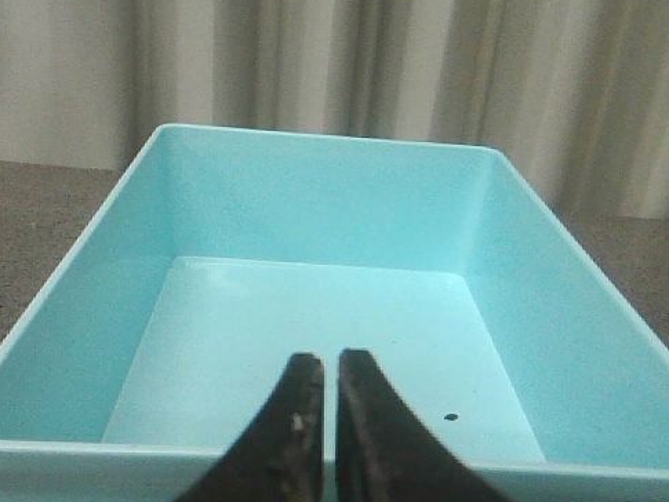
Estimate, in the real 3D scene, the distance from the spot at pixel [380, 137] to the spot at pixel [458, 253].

~20.6 cm.

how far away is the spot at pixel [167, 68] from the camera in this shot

~64.6 cm.

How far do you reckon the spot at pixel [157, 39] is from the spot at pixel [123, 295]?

~35.8 cm.

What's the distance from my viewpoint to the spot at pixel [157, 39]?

~64.2 cm.

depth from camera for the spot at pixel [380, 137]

~67.3 cm.

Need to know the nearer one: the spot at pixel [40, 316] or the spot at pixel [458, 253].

The spot at pixel [40, 316].

